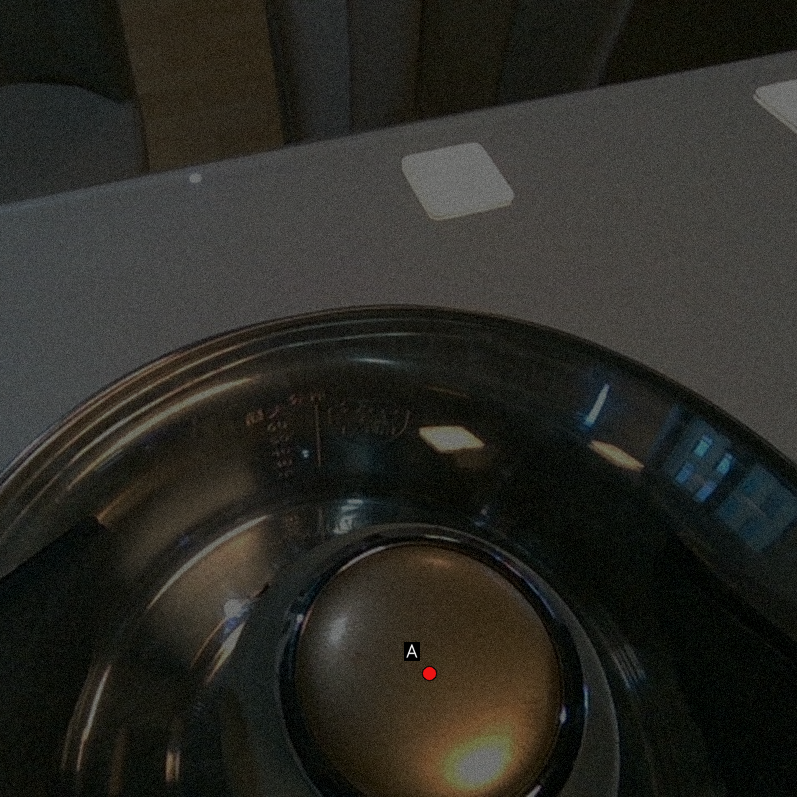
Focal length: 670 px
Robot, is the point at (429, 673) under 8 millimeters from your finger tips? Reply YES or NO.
NO.
